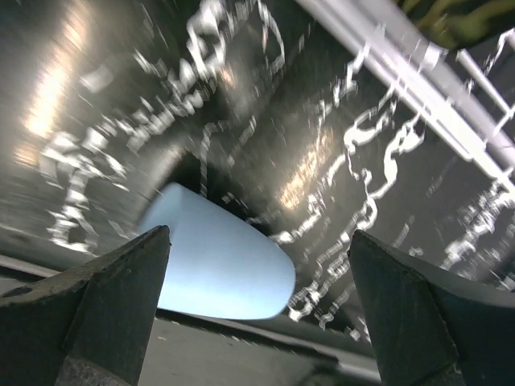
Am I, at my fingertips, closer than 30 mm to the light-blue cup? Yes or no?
No
